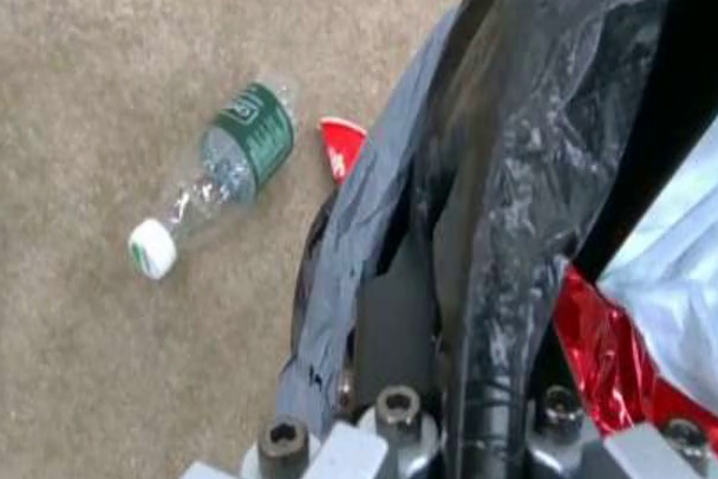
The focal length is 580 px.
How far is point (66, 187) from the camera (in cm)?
44.0
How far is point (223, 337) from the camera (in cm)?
46.8
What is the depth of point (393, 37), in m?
0.687
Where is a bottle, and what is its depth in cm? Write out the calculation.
Pixel: (245, 143)
Opposite edges: (185, 152), (249, 205)
Size in pixels = sqrt((249 - 185)^2 + (205 - 152)^2) = 83 px
Real size: about 6.7 cm
Distance = focal length * real size / size in pixels = 580 * 6.7 / 83 = 46.8 cm
